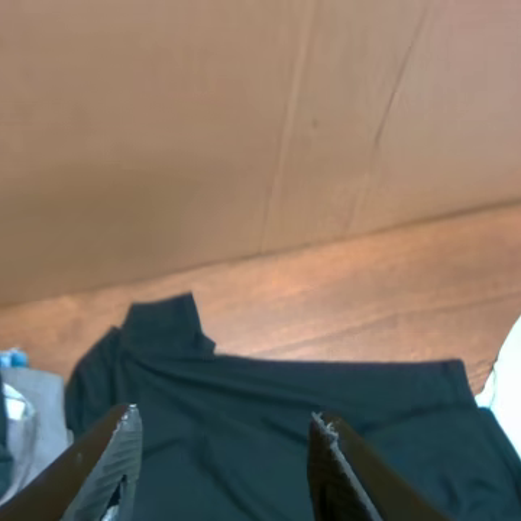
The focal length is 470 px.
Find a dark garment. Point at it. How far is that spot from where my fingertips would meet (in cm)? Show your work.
Where the fingertips would meet: at (222, 428), depth ≈ 9.5 cm
Dark garment: at (227, 405), depth ≈ 61.4 cm
Ahead = object depth - fingertip depth = 61.4 - 9.5 = 51.9 cm
Right of the fingertips ≈ 0.2 cm
Down from the fingertips ≈ 15.4 cm
Straight-line distance = √(ahead² + right² + down²) = √(51.9² + 0.2² + 15.4²) = 54.1 cm
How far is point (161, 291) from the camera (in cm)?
71.6
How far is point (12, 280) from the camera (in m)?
0.638
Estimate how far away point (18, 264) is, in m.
0.617
